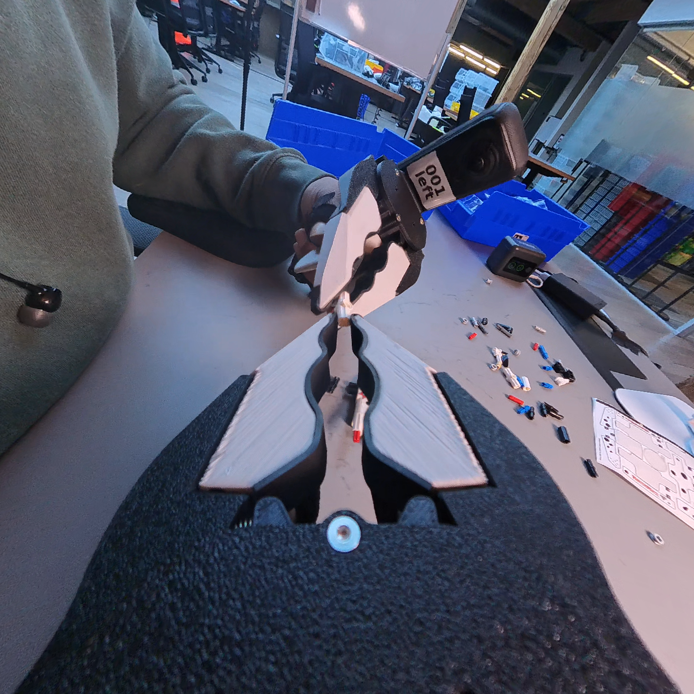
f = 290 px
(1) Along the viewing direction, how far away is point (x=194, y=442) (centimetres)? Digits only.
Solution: 7.3
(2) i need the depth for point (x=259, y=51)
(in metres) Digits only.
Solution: 4.963
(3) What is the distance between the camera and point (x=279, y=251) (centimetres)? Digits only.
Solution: 33.0
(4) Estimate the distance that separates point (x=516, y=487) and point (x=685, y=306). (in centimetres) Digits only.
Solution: 522.1
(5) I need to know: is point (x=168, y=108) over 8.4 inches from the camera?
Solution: Yes.
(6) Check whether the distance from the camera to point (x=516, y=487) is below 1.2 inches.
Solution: No.
